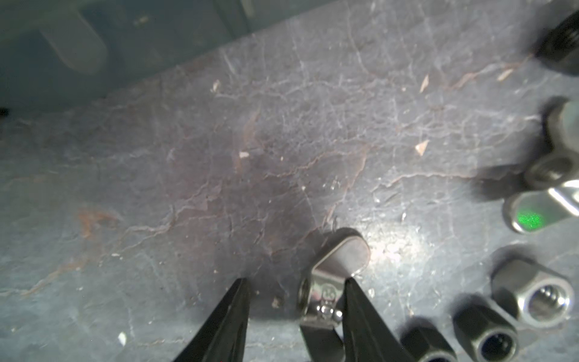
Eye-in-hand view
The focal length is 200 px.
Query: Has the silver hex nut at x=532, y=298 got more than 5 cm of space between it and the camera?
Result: Yes.
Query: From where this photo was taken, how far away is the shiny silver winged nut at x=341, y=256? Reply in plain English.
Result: From where the picture was taken, the shiny silver winged nut at x=341, y=256 is about 9.2 cm away.
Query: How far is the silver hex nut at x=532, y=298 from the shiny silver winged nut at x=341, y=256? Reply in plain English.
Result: The distance of the silver hex nut at x=532, y=298 from the shiny silver winged nut at x=341, y=256 is about 8.9 cm.
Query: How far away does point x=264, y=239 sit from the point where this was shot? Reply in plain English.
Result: The distance from the camera to point x=264, y=239 is 9.3 cm.
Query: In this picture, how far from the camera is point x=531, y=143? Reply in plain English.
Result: In camera coordinates, point x=531, y=143 has a depth of 8.8 cm.
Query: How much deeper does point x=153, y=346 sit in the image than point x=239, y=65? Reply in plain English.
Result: Point x=153, y=346 is farther from the camera than point x=239, y=65 by 2.1 cm.
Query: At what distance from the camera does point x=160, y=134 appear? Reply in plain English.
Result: The camera sees point x=160, y=134 at a depth of 8.5 cm.
